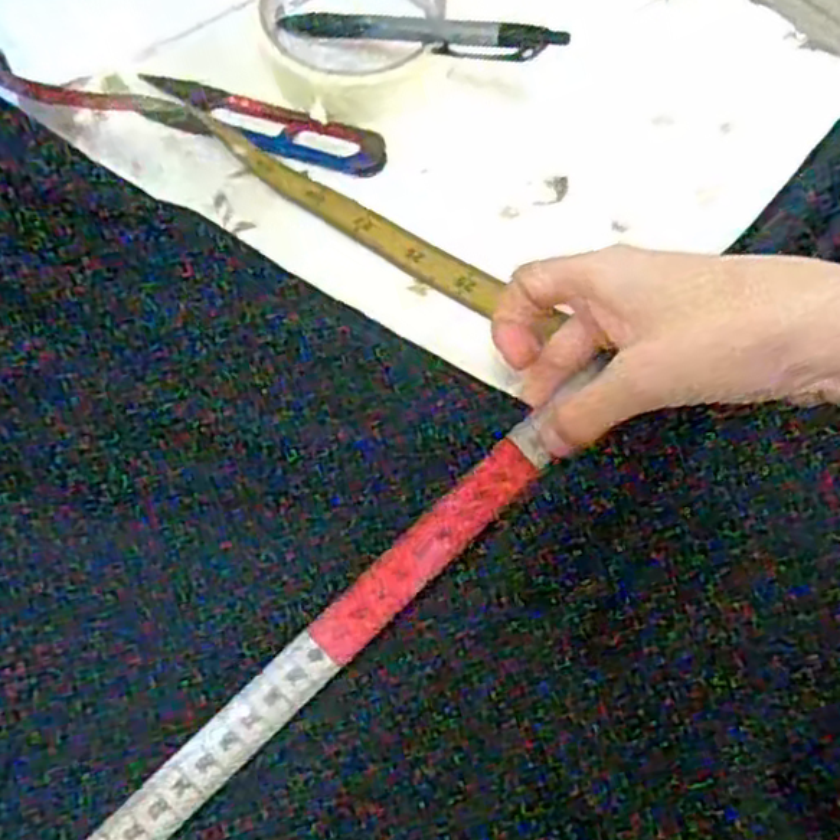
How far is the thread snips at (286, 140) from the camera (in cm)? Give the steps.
Edge pixels: (147, 81), (386, 147)
Actual span ≈ 10.8 cm
Apparent span = √((386 - 147)² + (147 - 81)²) = 248 px
Focal length ≈ 970 px
Distance = focal length × actual span / apparent span = 970 × 10.8 / 248 = 42.2 cm
